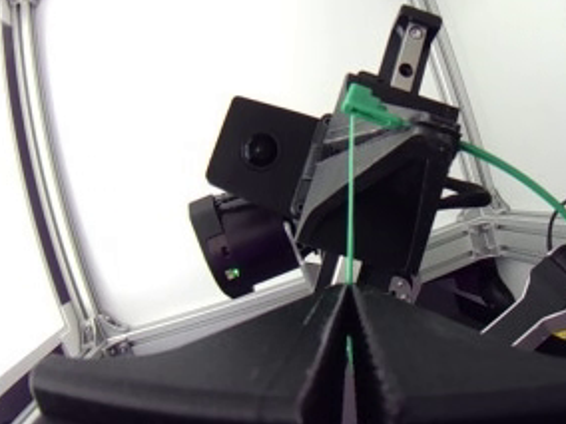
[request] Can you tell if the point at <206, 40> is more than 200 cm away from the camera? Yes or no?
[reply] no
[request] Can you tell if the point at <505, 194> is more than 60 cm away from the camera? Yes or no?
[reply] yes
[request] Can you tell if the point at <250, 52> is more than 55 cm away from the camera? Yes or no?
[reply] yes
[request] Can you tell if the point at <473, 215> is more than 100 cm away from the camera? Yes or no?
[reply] no
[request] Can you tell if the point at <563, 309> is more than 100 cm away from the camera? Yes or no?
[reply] no
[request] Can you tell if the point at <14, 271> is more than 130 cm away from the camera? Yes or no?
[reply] no
